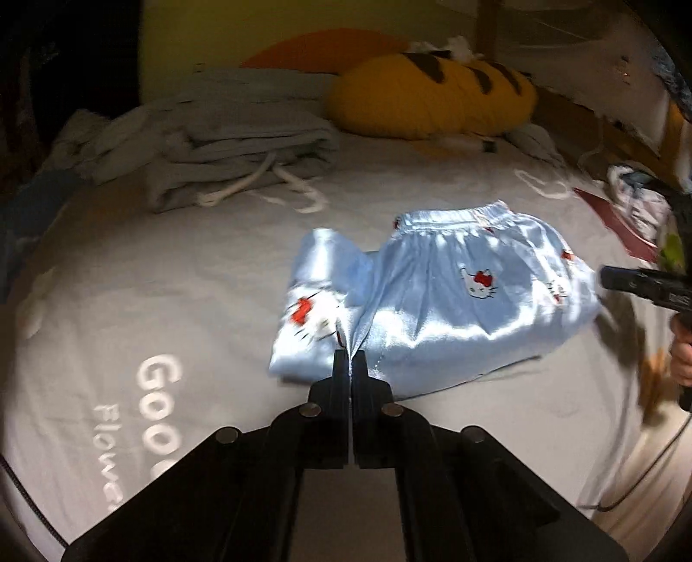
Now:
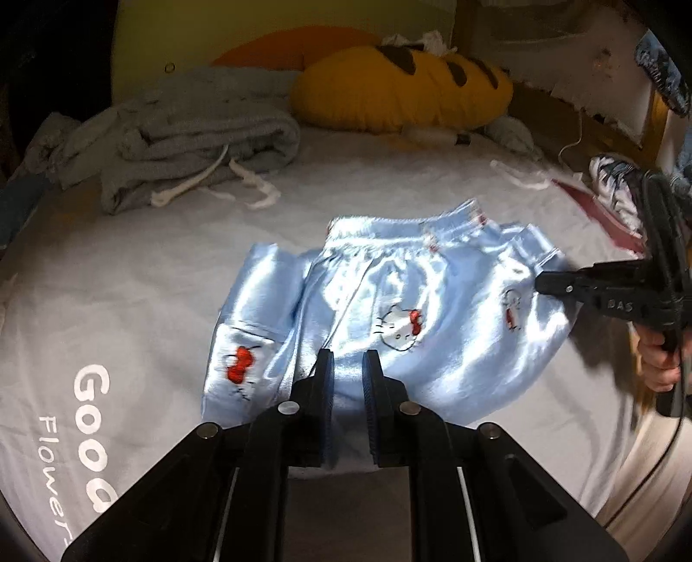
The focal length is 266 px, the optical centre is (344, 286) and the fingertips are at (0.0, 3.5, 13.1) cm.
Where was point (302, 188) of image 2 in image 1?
[347, 195]
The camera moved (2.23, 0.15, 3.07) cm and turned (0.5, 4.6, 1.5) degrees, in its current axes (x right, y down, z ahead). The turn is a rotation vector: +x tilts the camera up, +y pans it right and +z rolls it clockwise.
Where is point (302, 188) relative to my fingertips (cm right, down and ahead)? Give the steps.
Same point in image 1: (347, 195)
Lens distortion: too large to triangulate
Depth by eye ≈ 28.6 cm
Right of the camera ≈ -4.8 cm
Down from the camera ≈ -11.2 cm
From the fingertips = (right, down, depth) − fingertips = (-4.8, -11.2, 28.6) − (0.0, 3.5, 13.1) = (-4.8, -14.7, 15.5) cm
Between the fingers? no
